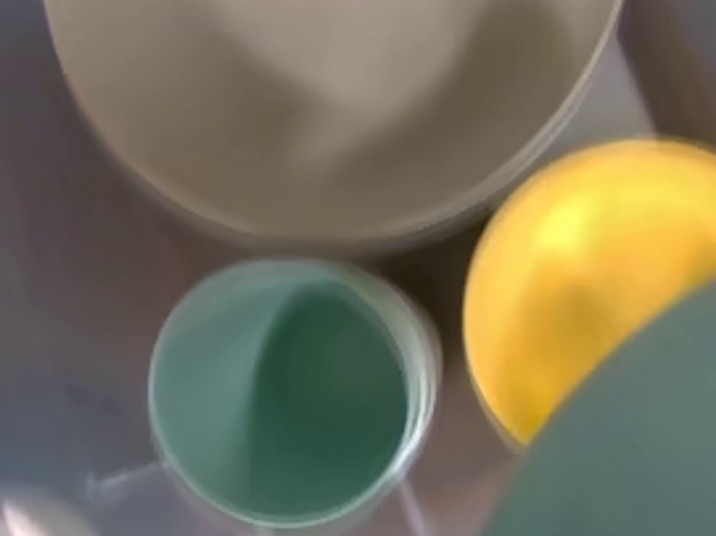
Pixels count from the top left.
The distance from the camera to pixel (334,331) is 0.327 m.
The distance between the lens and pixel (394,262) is 0.360 m.
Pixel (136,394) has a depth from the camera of 0.394 m.
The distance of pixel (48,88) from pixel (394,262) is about 0.174 m.
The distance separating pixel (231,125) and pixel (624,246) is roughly 0.157 m.
